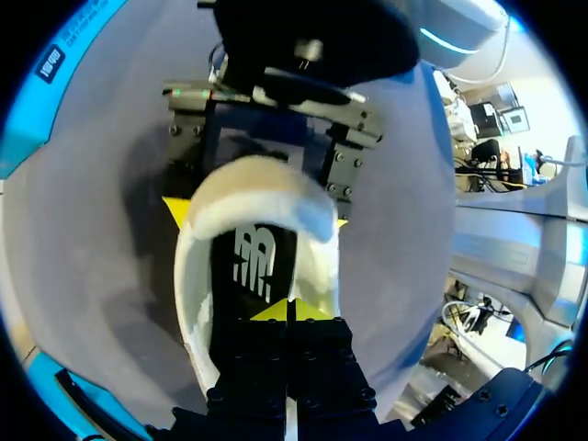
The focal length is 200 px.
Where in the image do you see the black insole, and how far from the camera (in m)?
[253, 262], 0.132 m

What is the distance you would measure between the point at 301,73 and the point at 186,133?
0.223 feet

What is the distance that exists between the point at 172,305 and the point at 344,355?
16.3 cm

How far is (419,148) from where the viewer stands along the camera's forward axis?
0.21 m

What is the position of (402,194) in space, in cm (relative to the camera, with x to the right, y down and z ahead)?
(13.6, -3.8, 21.1)

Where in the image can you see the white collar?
(188, 286)

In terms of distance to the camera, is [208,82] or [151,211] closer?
[208,82]

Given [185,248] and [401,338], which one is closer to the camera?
[185,248]

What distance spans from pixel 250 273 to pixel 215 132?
121mm

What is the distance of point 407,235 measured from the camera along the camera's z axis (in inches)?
8.63

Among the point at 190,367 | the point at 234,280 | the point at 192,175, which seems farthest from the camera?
the point at 190,367

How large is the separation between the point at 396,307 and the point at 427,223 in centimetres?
12.8

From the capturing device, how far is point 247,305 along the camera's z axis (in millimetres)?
133

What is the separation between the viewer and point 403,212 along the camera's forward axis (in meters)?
0.21

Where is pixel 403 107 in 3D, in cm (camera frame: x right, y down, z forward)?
(15.7, -16.6, 20.3)

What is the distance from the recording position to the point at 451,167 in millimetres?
245

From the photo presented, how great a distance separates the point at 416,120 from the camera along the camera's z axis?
21.2 cm

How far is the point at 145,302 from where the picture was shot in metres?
0.14

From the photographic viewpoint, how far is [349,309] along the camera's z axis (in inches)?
8.06
